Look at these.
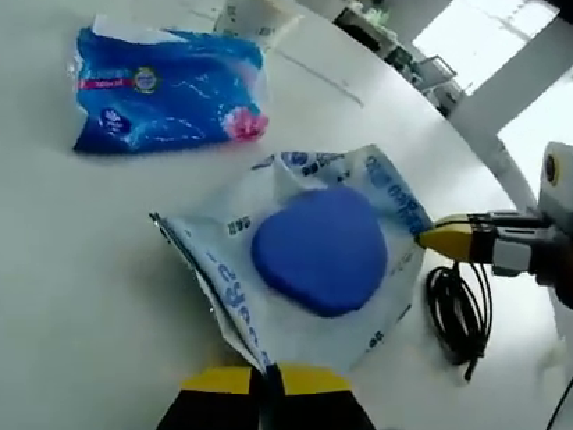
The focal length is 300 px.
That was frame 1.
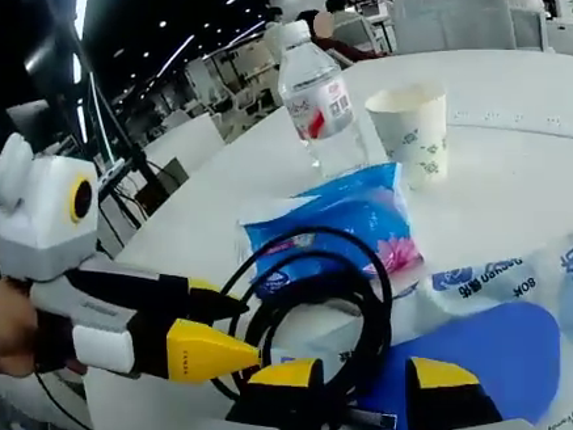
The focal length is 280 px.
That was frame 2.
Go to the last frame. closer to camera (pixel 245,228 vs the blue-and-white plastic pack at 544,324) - The blue-and-white plastic pack at 544,324
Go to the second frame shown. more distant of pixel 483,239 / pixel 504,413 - Pixel 483,239
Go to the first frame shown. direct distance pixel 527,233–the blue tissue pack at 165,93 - 273 millimetres
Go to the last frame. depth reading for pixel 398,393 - 116 millimetres
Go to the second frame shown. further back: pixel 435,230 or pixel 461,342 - Pixel 435,230
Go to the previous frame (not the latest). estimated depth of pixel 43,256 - 101 millimetres
